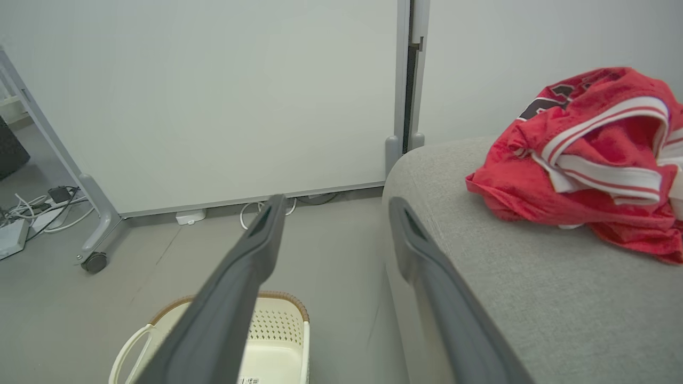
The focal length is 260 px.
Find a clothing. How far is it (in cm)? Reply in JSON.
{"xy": [533, 182], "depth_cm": 25.8}
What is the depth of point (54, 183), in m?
1.289
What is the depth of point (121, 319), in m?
0.630
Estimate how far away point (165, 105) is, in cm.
68.2
